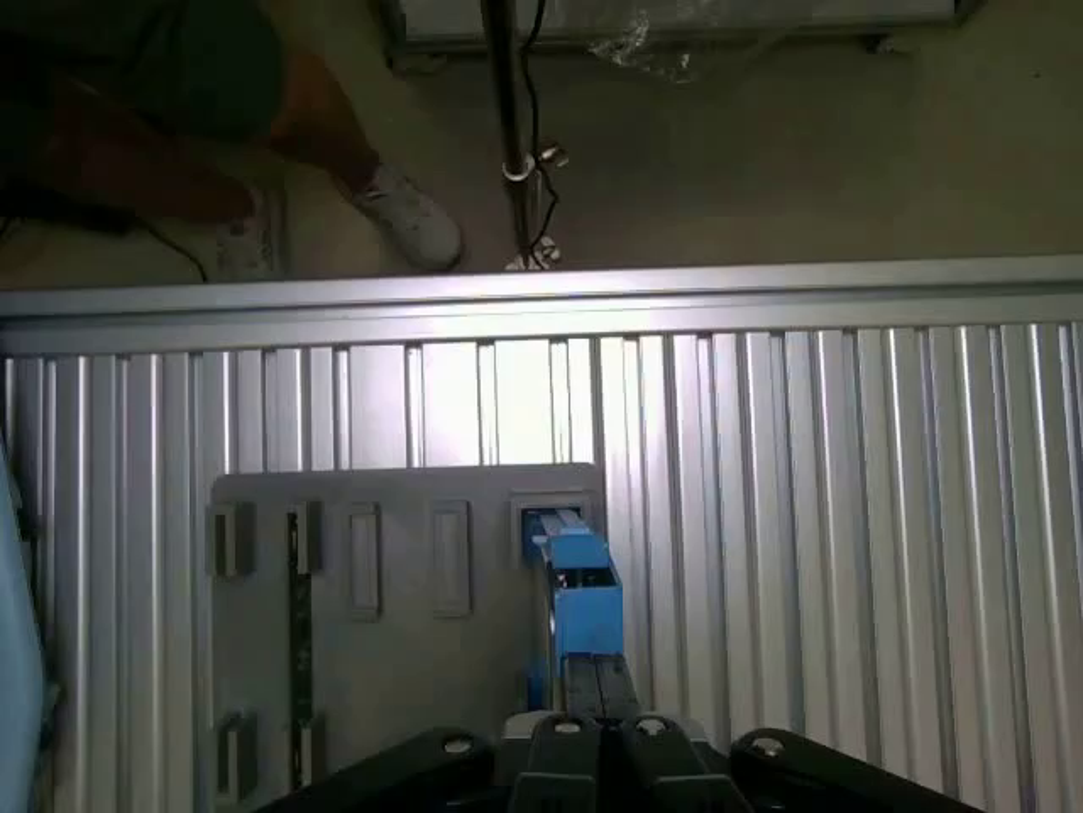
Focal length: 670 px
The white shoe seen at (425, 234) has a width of 9.5 cm.
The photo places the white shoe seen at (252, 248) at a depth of 111.6 cm.
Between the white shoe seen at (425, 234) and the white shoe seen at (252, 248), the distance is 29.0 cm.
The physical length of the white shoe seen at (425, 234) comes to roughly 18.9 cm.
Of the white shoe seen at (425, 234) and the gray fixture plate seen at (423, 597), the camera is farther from the white shoe.
